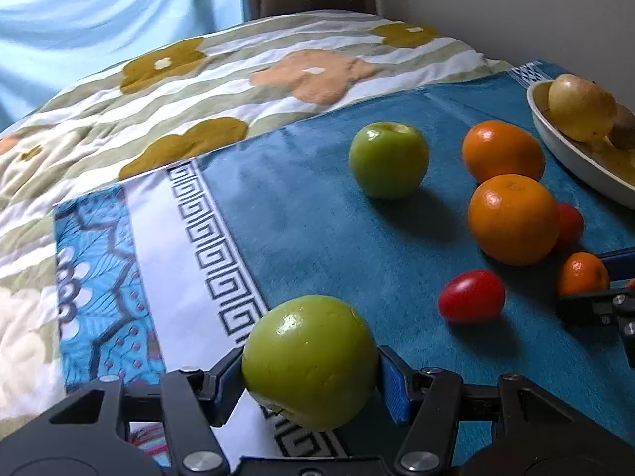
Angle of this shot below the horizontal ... 49 degrees
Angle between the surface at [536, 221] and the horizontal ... 38 degrees
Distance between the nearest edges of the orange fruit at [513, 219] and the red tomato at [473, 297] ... 20 mm
